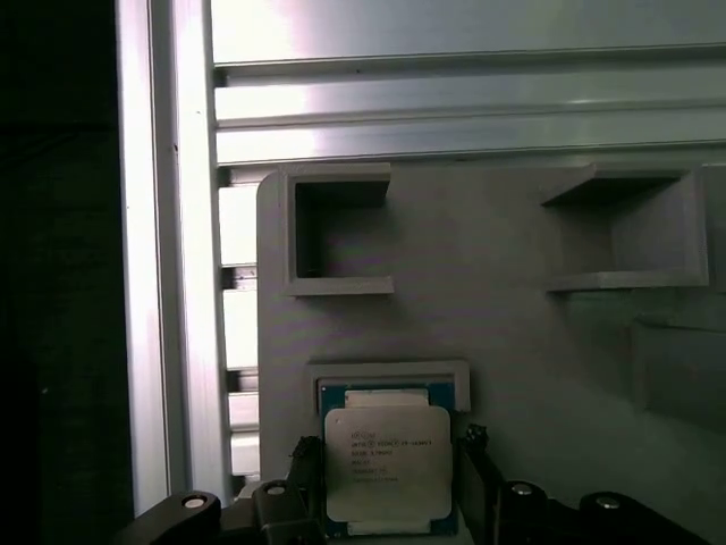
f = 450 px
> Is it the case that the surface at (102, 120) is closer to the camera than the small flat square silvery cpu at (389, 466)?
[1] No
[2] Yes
[1] No
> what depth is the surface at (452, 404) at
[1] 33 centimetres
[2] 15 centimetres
[2] 15 centimetres
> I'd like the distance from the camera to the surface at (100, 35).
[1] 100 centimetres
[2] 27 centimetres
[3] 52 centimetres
[1] 100 centimetres
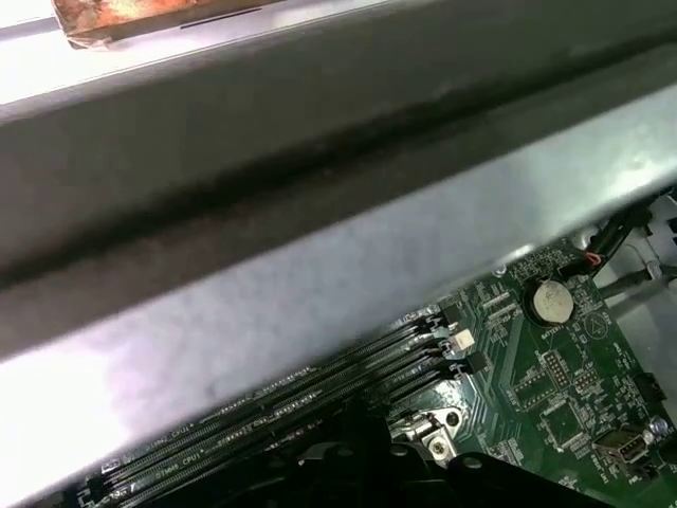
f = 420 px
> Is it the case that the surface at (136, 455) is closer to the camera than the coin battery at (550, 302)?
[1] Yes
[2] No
[1] Yes
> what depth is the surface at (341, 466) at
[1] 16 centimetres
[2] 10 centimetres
[2] 10 centimetres
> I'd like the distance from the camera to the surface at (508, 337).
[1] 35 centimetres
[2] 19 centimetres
[2] 19 centimetres
